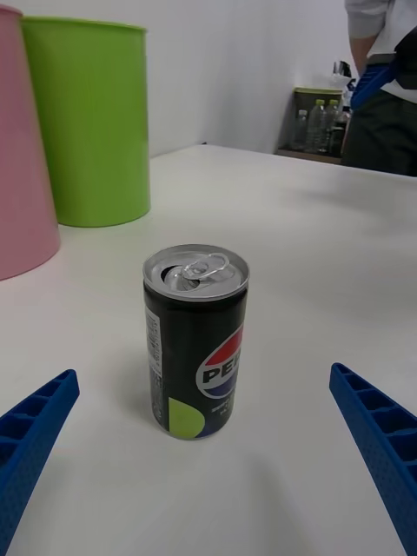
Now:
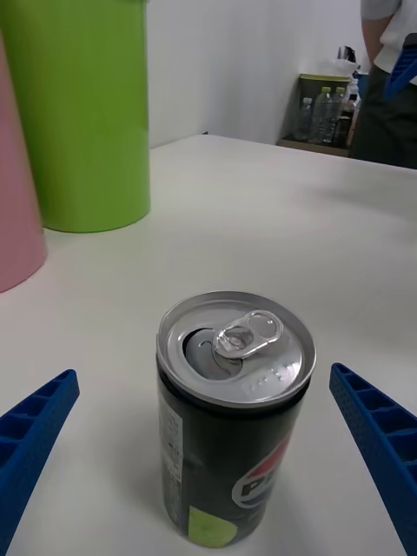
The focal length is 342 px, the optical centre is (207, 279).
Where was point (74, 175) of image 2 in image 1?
[84, 177]
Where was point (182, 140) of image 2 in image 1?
[181, 150]
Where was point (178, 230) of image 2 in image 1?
[174, 225]
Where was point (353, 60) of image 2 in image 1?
[347, 74]
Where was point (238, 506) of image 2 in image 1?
[202, 393]
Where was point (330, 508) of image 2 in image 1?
[280, 417]
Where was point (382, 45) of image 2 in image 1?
[369, 61]
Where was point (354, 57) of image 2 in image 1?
[350, 71]
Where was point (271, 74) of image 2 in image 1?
[266, 88]
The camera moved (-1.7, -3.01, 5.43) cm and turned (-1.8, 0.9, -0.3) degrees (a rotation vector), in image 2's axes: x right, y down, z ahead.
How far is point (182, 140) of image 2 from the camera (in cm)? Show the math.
In image 1: (181, 150)
Lens distortion: small
With the camera's turn undone = (181, 150) rotated by (1.8, -0.9, 0.3) degrees = (176, 137)
Parallax in x = 176 − 182 = -6 px, too small to triangulate
Depth by eye ≈ 79.5 cm
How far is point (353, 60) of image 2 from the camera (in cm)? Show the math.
In image 1: (347, 74)
Lens distortion: small
With the camera's turn undone = (347, 74) rotated by (1.8, -0.9, 0.3) degrees = (345, 61)
Parallax in x = 345 − 353 = -8 px, too small to triangulate
Depth by eye ≈ 206.6 cm
